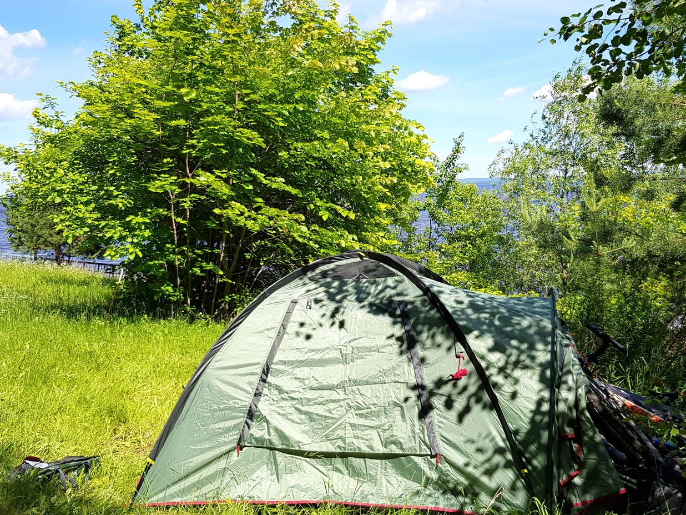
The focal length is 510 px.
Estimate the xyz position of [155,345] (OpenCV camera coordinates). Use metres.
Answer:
(-2.38, 1.12, 6.72)

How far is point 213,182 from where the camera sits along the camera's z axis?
7070mm

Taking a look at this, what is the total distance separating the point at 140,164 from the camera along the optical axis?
8295mm

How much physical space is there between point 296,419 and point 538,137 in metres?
20.7

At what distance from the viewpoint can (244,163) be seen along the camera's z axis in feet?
27.1

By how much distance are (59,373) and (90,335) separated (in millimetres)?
1359

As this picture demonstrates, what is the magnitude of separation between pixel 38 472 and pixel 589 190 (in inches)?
246

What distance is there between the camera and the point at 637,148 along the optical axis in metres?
7.00

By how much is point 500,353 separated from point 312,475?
1590 mm

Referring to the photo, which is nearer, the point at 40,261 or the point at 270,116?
the point at 270,116

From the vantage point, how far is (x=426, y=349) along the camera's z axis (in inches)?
150

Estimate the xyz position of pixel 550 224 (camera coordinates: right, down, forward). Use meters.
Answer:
(3.09, -0.49, 7.35)

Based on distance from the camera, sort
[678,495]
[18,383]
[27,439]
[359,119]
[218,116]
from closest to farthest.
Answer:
[678,495] < [27,439] < [18,383] < [218,116] < [359,119]

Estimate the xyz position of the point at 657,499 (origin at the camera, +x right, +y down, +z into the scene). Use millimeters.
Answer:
(1975, 1516, 3111)

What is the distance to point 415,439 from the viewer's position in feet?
11.8

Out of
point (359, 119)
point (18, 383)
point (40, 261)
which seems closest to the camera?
point (18, 383)

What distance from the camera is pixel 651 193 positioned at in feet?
25.3

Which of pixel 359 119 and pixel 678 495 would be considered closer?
pixel 678 495

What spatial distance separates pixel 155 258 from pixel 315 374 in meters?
4.53

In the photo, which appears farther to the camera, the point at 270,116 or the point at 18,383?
the point at 270,116

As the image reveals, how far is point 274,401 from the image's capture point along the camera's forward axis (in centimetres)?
385

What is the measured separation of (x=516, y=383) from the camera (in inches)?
141

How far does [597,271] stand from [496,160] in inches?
709
